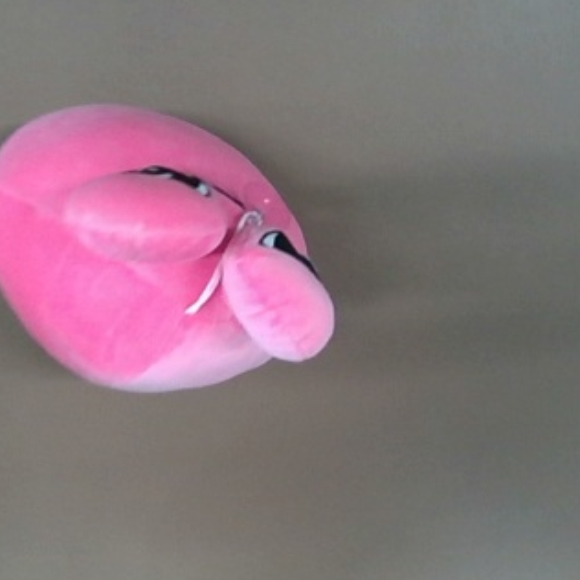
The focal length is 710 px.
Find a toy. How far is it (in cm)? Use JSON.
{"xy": [145, 250], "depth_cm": 26.8}
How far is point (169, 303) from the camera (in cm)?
31.7
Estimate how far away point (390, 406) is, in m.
0.528
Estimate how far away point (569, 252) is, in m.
0.486
